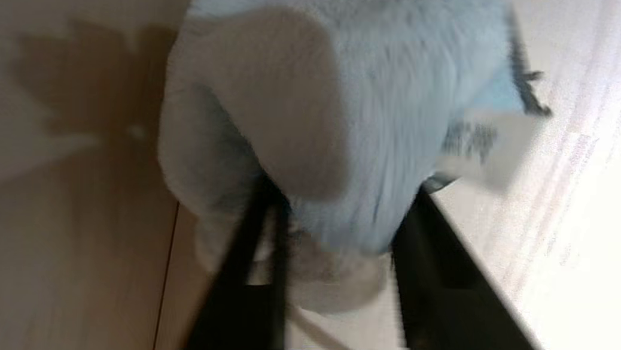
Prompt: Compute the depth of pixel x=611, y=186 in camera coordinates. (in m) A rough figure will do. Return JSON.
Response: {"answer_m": 0.19}

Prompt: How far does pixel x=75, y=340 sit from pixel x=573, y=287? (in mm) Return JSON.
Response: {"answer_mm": 229}

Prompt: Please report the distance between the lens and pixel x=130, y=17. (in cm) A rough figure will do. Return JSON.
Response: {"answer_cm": 13}

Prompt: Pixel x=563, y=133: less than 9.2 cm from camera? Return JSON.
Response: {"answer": false}

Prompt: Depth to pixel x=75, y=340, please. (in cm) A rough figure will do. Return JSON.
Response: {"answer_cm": 14}

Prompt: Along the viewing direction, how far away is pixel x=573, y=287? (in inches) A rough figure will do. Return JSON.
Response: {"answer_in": 8}

